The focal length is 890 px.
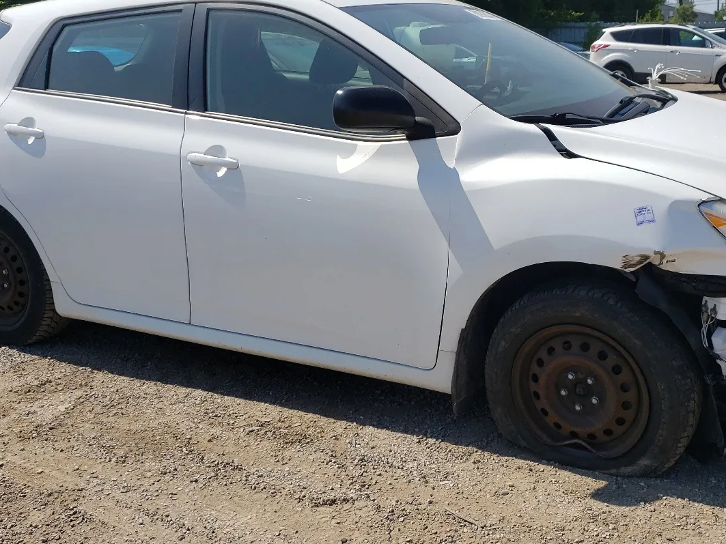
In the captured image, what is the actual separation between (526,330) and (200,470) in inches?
51.4

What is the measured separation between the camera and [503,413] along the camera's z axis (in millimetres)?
3270

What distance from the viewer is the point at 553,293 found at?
3.03m

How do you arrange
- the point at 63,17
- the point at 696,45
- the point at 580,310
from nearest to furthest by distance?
the point at 580,310 → the point at 63,17 → the point at 696,45

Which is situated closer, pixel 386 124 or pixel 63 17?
pixel 386 124

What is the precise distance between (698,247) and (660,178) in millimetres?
259

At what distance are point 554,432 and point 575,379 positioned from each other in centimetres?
25

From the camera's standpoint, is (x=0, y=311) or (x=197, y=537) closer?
(x=197, y=537)

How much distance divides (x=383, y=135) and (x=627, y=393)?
129 cm

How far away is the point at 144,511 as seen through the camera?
10.3 feet

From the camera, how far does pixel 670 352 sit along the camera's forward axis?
9.40 ft

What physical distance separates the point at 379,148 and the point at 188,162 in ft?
2.84

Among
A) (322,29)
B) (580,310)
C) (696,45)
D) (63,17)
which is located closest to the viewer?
(580,310)

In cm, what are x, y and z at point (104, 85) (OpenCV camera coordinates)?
(-118, -85, 414)

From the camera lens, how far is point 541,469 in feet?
10.5

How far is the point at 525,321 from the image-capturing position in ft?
10.1

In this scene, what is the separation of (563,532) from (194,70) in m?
2.38

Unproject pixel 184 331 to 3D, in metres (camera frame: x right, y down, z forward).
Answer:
(-0.77, 0.25, 3.94)

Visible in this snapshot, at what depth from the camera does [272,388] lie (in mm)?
4111

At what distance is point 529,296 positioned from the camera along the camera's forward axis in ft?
10.2

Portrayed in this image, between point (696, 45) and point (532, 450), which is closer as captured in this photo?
point (532, 450)

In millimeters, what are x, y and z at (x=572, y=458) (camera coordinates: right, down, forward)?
(745, 662, 3168)

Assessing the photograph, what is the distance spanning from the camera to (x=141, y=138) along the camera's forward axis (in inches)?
153
